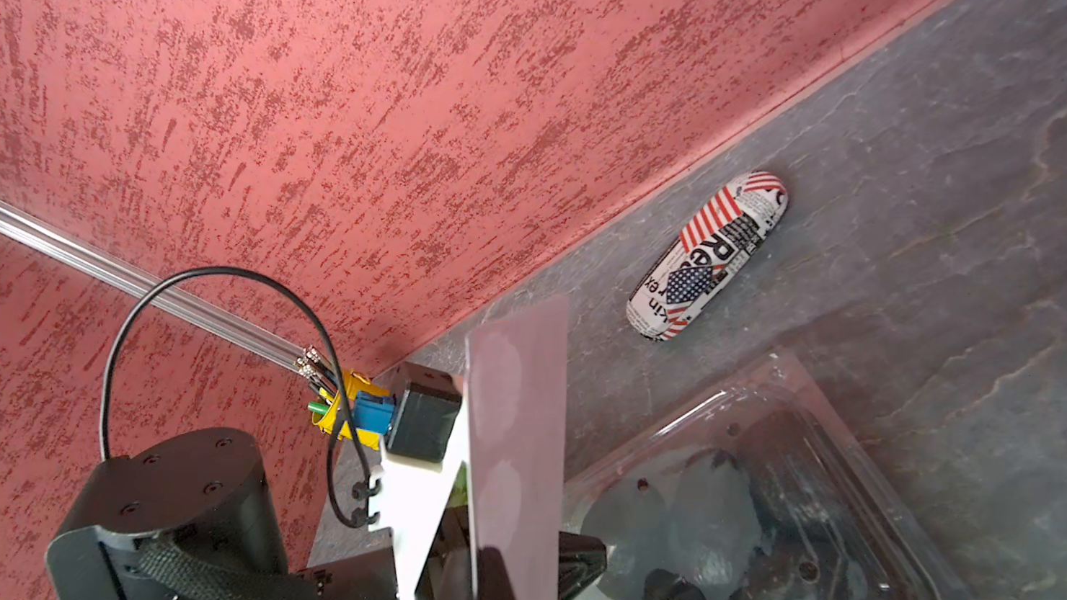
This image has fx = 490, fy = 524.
> Edge to edge, how wide is the flag-printed oval case in cm?
5.8
> i need the depth for the flag-printed oval case
Report lengths in cm.
40.0
